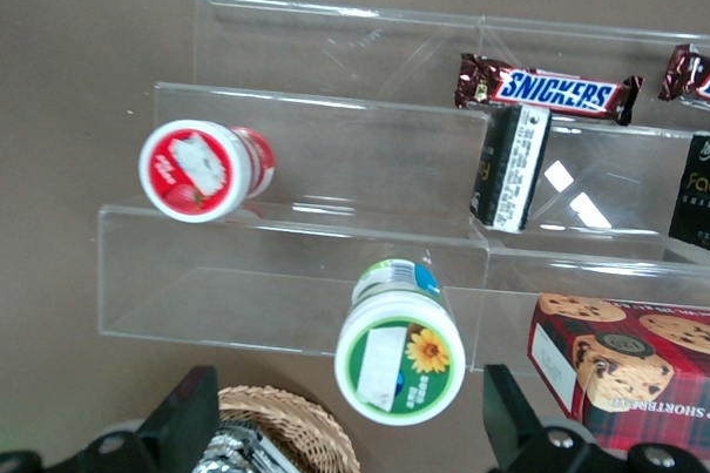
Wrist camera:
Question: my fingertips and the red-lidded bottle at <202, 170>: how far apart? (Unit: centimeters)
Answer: 14 cm

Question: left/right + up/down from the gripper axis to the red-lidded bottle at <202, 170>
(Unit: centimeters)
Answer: Left: 9 cm, up: 7 cm

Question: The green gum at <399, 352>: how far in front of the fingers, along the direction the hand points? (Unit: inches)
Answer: 1 in

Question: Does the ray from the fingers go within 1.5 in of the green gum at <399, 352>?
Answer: Yes

